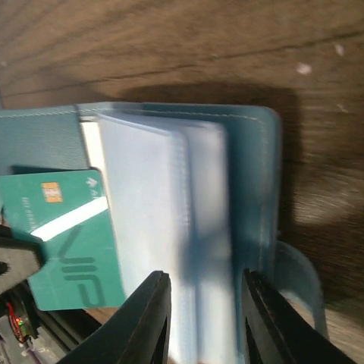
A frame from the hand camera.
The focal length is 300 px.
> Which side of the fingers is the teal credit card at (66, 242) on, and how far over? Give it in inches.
2.9 in left
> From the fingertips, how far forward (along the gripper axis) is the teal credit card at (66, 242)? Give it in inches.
2.2 in
